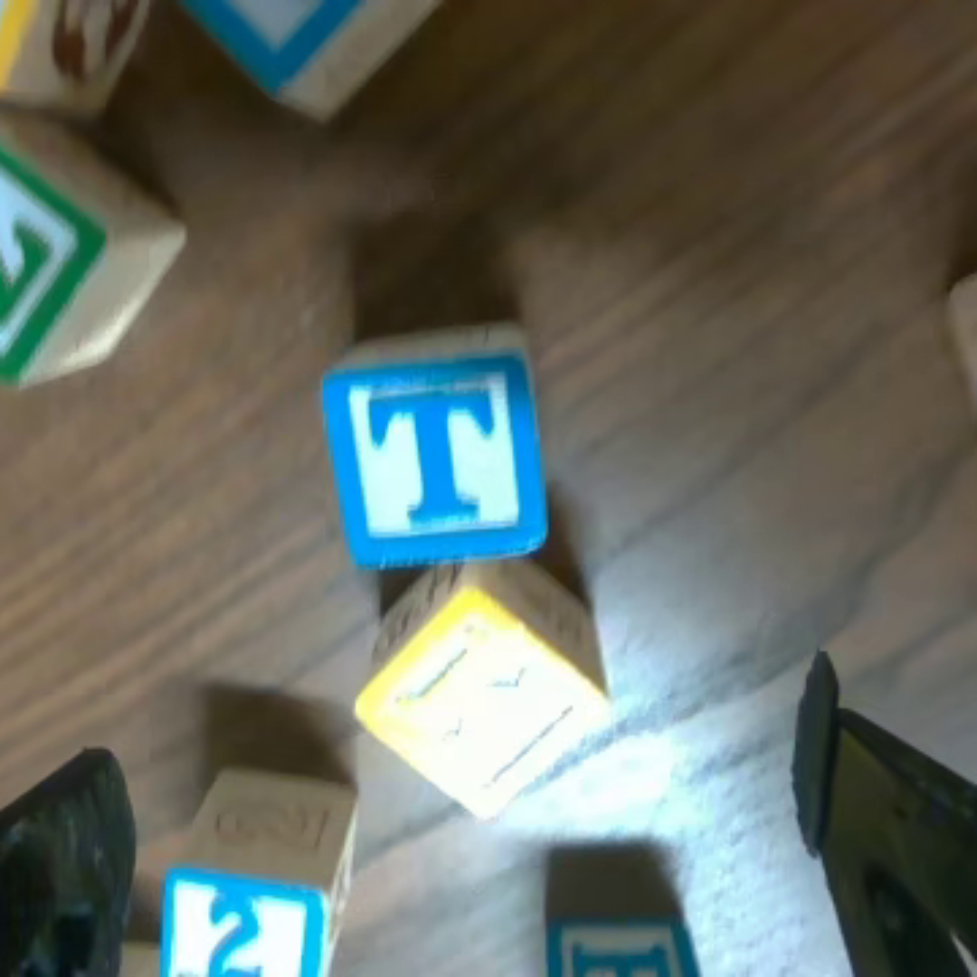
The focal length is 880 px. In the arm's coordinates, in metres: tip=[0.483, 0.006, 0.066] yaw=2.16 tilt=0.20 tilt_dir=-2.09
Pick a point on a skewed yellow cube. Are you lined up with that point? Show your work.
Skewed yellow cube: at (481, 687)
Where the gripper would land: (469, 641)
Offset right in the image ≈ 0.002 m
Offset up in the image ≈ -0.008 m
Image right, in the arm's axes = (cos(yaw), sin(yaw)) = (cos(2.16), sin(2.16)) = (-0.556, 0.831)
Image up, in the arm's axes = (-sin(yaw), cos(yaw)) = (-0.831, -0.556)
Move = offset right × image right + offset up × image up = 0.002 × (-0.556, 0.831) + (-0.008) × (-0.831, -0.556) = (0.006, 0.006) m
Target = tip + move = (0.483, 0.006) + (0.006, 0.006) = (0.489, 0.012) m
Distance to move = √(0.006² + 0.006²) = 0.008 m
Lined up (within 0.02 m)? 0.008 < 0.02, so yes
